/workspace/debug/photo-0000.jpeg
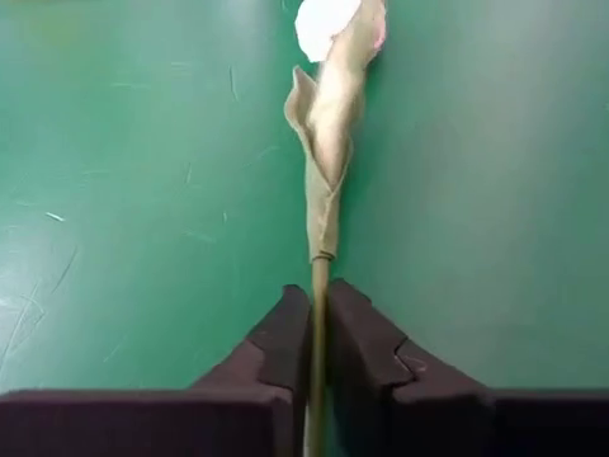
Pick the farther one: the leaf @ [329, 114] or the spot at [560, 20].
spot at [560, 20]
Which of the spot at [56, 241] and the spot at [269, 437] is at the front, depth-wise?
spot at [269, 437]
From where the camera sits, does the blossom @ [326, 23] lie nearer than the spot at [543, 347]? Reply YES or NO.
NO.
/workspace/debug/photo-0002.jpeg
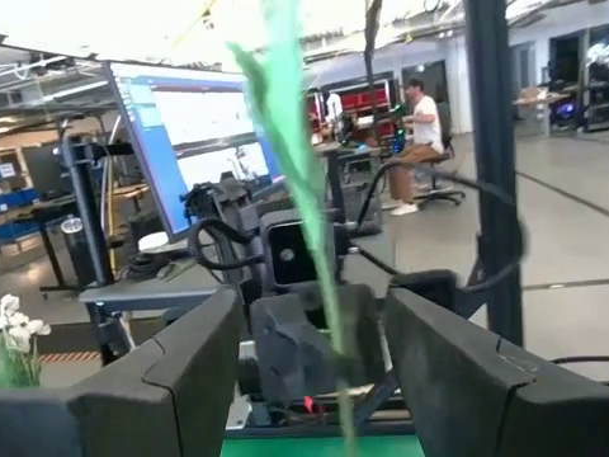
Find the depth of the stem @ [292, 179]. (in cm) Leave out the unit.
15.8
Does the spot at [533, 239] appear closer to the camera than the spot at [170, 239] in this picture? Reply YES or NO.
NO.
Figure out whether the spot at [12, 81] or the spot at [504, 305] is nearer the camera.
spot at [504, 305]
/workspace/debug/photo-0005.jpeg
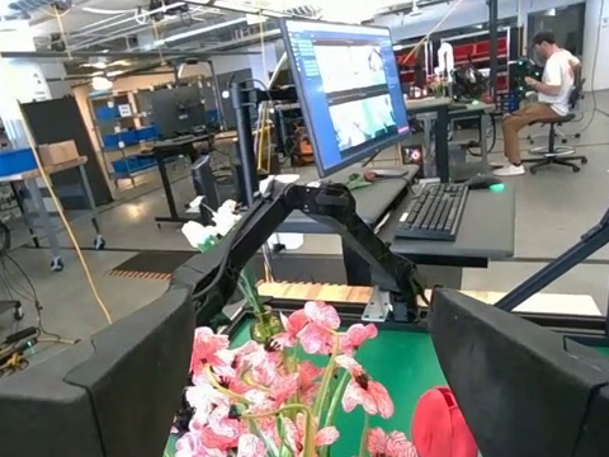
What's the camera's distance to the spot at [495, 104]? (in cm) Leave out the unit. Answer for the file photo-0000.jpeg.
14.9
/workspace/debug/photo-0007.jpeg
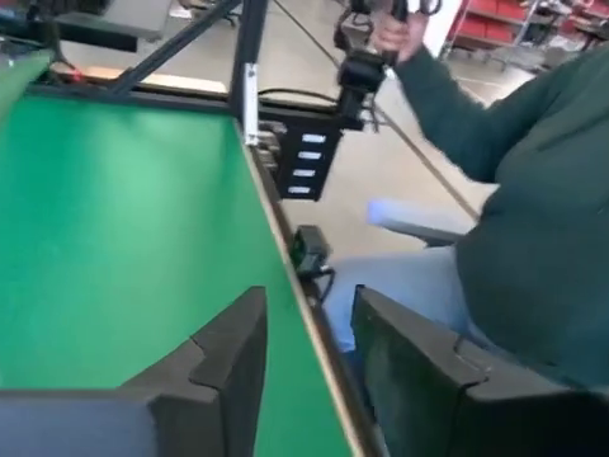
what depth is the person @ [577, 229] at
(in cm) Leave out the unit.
61.0
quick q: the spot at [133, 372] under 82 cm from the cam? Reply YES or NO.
YES.
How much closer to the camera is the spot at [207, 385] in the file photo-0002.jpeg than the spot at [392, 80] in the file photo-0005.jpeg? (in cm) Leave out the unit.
149.4
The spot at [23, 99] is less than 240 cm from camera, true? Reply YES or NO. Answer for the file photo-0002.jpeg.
NO.
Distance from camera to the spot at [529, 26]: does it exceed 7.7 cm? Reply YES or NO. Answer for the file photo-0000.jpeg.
YES.
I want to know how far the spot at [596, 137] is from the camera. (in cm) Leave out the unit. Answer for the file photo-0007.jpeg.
60.6
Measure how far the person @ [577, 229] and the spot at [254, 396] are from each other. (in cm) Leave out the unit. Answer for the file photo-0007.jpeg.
66.3
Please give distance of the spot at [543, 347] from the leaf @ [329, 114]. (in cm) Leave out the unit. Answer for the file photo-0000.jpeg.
8.7
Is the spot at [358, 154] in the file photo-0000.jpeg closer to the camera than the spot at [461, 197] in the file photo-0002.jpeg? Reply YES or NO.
YES.
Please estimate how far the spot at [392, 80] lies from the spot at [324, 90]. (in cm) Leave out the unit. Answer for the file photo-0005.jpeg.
53.4
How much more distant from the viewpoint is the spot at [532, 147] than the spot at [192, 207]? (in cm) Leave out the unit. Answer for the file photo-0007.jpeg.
13.8
